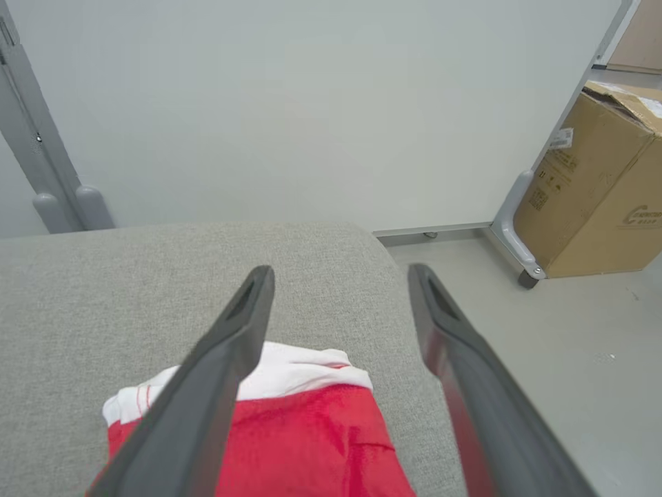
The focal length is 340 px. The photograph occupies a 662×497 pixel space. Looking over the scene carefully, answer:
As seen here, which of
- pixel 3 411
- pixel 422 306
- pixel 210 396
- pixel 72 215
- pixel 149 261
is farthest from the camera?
pixel 72 215

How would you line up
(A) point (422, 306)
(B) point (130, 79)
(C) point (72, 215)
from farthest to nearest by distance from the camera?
(C) point (72, 215) > (B) point (130, 79) > (A) point (422, 306)

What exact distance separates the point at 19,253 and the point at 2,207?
1.444 feet

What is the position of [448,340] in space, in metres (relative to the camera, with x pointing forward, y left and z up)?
(0.076, -0.026, -0.021)

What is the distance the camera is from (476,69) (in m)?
0.578

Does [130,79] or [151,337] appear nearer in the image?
[151,337]

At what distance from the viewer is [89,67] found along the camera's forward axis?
0.457 m

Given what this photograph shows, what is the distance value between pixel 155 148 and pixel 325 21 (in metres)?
0.335

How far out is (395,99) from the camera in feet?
1.933

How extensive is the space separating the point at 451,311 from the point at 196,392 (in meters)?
0.059

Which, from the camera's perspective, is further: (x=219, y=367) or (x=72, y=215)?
(x=72, y=215)

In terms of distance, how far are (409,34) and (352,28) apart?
9.2 cm

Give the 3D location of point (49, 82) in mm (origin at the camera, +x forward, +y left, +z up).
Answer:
(458, 392, 232)

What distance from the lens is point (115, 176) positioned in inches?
22.93

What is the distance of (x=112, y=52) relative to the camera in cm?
45.2

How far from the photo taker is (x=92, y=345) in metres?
0.216

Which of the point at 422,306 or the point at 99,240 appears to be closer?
the point at 422,306

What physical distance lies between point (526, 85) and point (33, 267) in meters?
0.759

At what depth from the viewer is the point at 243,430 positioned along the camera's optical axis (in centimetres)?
19.6

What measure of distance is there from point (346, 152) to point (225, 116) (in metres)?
0.226

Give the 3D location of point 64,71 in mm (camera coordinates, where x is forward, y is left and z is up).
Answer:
(453, 367, 244)

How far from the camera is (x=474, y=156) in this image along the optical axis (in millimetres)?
723

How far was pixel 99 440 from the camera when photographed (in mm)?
181
